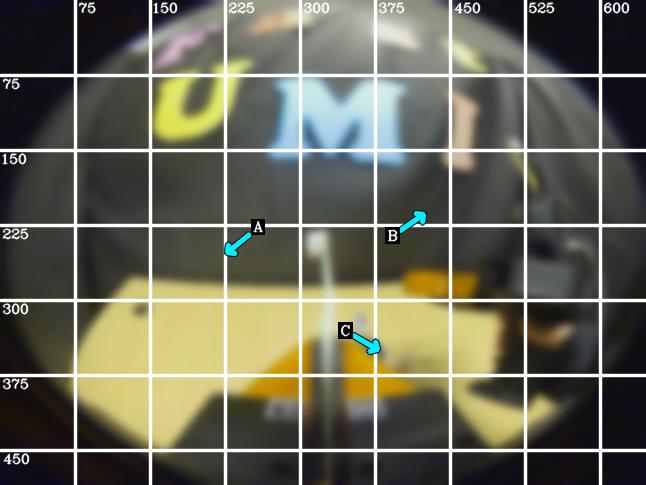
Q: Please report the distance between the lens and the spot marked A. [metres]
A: 0.68 m
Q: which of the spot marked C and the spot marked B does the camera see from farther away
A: the spot marked B
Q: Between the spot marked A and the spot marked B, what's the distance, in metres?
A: 0.70 m
